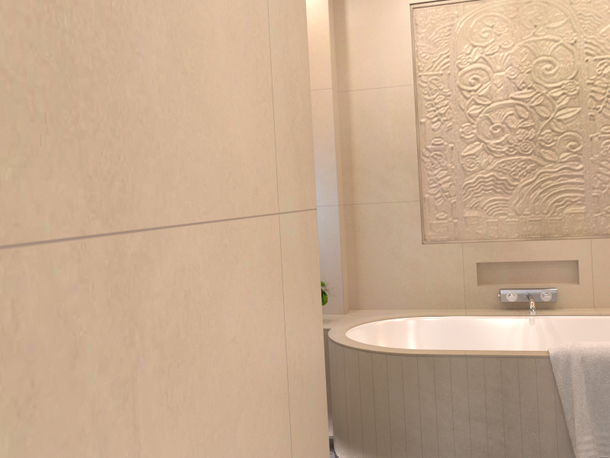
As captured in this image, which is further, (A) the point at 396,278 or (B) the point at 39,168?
(A) the point at 396,278

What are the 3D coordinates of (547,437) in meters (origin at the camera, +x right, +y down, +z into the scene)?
(0.92, 0.79, 2.67)

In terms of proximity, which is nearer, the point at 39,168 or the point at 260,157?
the point at 39,168

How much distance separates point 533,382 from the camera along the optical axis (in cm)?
267

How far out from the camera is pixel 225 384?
0.59m

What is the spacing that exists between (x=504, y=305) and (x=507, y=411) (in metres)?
1.09

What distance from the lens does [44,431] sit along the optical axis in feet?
1.10

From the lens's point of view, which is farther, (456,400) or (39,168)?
(456,400)

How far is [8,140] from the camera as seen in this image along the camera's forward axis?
1.03 feet

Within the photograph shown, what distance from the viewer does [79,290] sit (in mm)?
369

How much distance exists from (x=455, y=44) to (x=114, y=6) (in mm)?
3530

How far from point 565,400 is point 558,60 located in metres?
1.85

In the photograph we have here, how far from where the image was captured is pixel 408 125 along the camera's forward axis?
3.76 metres

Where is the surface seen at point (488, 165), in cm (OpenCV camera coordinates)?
(99, -35, 371)

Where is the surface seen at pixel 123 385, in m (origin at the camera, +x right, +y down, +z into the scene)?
(-0.11, 0.10, 0.41)

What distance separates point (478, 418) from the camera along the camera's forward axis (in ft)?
8.93

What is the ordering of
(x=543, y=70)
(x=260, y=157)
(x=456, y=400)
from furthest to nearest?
(x=543, y=70), (x=456, y=400), (x=260, y=157)

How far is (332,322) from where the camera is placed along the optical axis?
11.6 feet

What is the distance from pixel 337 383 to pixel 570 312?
1.31 meters

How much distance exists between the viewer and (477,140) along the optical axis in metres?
3.71

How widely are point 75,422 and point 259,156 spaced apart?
1.30 ft

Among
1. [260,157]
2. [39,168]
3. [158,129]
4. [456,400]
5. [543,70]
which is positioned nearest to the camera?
[39,168]

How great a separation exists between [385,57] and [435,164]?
653mm
